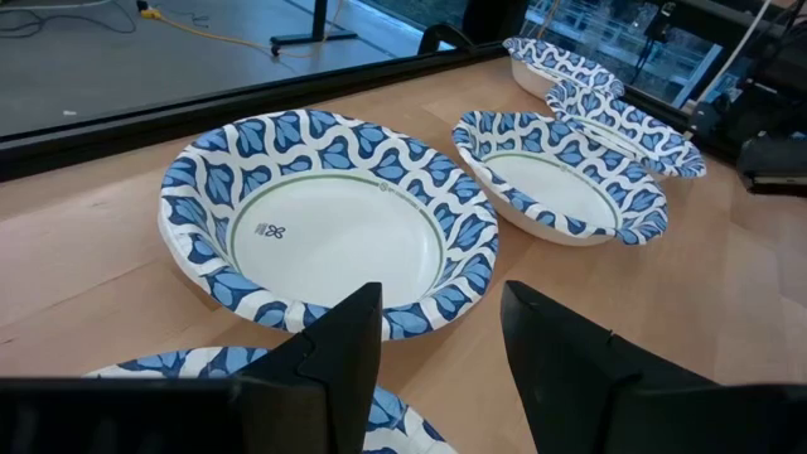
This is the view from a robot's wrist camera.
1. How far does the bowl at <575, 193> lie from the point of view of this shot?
Roughly 391mm.
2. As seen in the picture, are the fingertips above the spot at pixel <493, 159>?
No.
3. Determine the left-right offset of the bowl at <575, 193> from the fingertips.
Right: 151mm.
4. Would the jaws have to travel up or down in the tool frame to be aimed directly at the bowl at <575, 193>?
Down.
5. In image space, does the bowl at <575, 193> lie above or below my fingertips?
Above.
